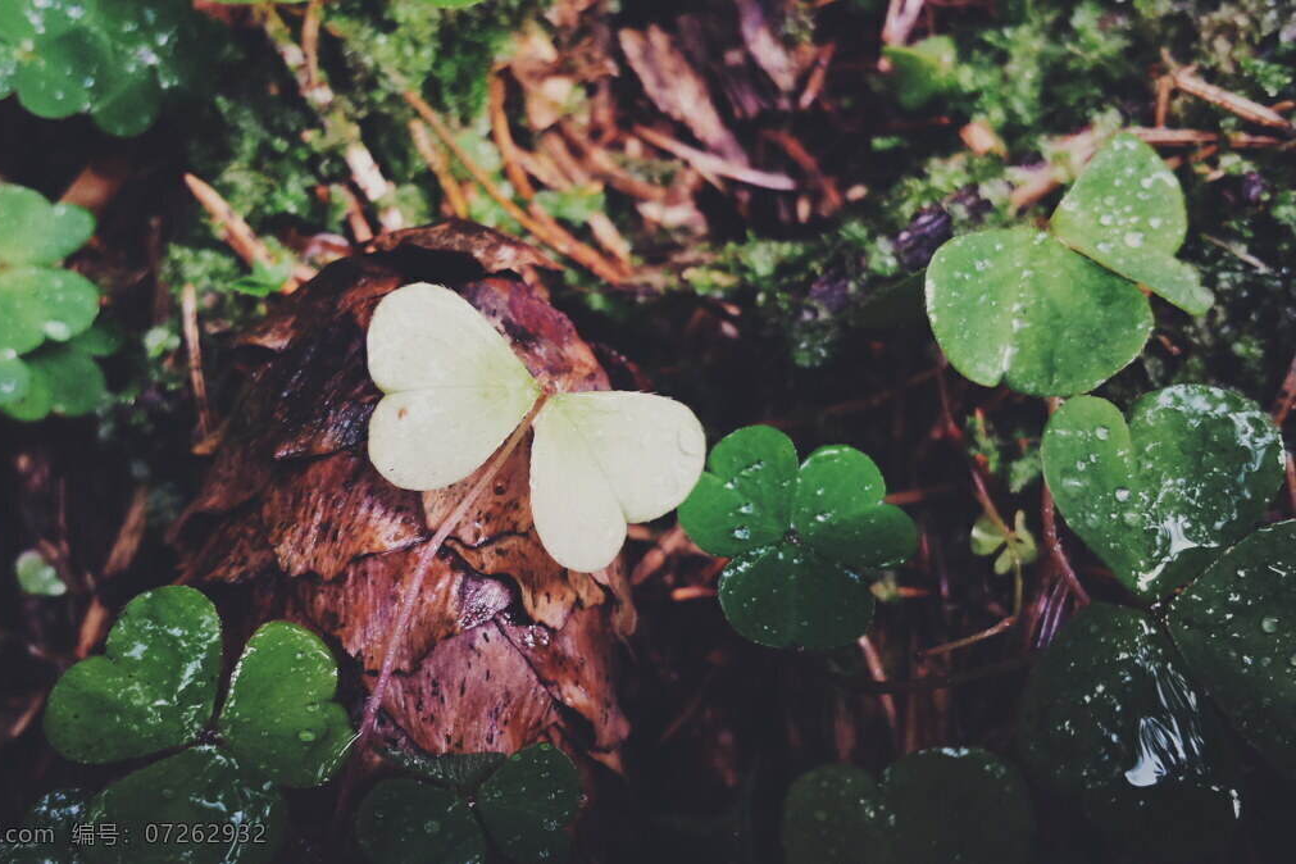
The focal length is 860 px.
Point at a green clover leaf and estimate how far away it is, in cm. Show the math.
Position in the image: (1067, 282)
Edge pixels: (950, 362), (1181, 199)
Apparent size = √((1181 − 950)² + (362 − 199)²) = 283 px
Actual size ≈ 2.1 cm
Depth = focal length × actual size ÷ apparent size = 860 × 2.1 ÷ 283 = 6.4 cm
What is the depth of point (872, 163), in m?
0.083
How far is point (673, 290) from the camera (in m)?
0.078
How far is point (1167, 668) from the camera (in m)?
0.057
